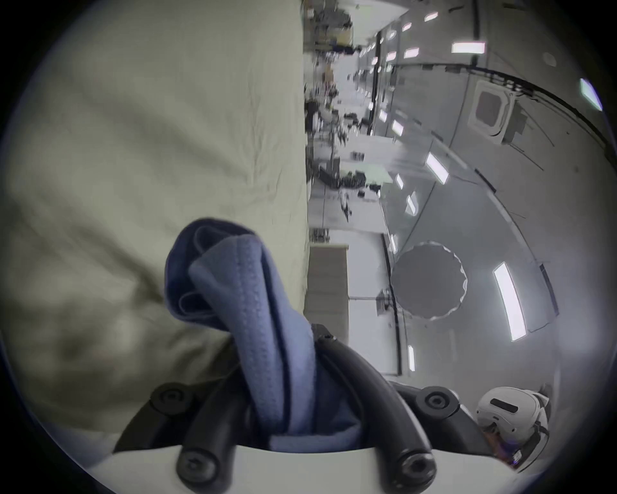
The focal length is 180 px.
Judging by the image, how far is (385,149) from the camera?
5520mm

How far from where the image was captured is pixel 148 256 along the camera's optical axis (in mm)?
98

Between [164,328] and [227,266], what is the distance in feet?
0.37

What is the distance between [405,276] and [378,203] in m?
2.50

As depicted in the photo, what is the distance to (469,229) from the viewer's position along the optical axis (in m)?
4.21

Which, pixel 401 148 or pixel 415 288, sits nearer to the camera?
pixel 415 288

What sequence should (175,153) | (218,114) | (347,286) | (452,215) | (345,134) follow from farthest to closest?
(452,215)
(345,134)
(347,286)
(218,114)
(175,153)

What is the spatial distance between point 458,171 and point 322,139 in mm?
4913

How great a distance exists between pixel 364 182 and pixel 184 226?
9.922 feet

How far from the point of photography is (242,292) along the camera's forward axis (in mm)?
64

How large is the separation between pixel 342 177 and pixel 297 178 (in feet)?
7.87

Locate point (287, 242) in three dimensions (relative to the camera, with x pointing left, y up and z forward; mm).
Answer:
(75, 18, 639)

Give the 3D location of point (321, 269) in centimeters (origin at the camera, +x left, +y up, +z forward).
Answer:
(-11.4, -18.8, 154.7)

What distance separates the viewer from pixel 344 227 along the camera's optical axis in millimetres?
3321

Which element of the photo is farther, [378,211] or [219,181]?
[378,211]

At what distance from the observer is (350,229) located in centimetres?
328.9

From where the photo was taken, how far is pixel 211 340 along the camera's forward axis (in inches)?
6.92

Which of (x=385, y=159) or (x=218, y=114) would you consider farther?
(x=385, y=159)

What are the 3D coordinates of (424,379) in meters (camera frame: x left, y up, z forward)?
(-4.020, -4.558, 4.355)

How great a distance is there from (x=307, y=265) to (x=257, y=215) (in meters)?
1.20

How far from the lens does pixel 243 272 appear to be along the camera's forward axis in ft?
0.21

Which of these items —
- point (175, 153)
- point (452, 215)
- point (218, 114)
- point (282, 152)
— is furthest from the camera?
point (452, 215)

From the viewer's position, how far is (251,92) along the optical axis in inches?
8.11
